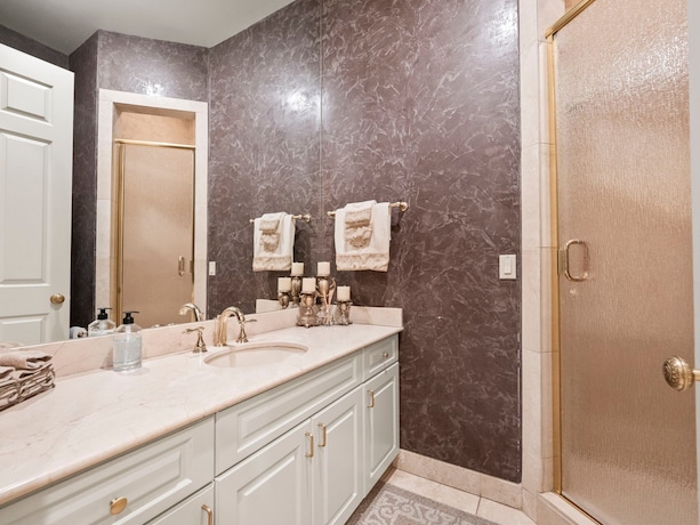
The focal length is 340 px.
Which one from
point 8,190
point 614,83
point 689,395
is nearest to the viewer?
point 8,190

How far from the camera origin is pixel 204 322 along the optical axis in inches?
54.0

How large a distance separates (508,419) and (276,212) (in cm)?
154

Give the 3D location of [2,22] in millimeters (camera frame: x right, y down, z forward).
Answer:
(-878, -607, 849)

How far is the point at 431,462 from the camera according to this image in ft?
5.73

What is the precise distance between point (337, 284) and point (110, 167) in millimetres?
1288

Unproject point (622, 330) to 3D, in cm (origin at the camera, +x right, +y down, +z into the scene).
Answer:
(99, 25, 122)

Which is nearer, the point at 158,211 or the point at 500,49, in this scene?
the point at 158,211

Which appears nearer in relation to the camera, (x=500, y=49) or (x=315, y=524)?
(x=315, y=524)

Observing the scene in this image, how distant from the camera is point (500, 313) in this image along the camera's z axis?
1590 mm

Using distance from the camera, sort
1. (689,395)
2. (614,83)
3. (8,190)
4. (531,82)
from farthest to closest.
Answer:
(531,82) > (614,83) > (689,395) > (8,190)

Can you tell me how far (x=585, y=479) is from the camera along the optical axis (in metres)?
1.36

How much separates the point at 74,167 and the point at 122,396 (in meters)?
0.69

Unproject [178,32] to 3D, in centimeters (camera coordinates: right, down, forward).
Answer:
(-64, -86, 127)

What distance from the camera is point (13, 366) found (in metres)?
0.76

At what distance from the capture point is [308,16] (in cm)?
208

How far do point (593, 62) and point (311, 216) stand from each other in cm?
149

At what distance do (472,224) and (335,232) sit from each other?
2.47 feet

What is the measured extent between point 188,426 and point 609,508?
5.04 feet

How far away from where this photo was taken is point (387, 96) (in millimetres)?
1930

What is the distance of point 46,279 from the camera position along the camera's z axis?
939 mm

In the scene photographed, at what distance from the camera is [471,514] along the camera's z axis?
4.92ft

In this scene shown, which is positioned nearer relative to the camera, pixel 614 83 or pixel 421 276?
pixel 614 83
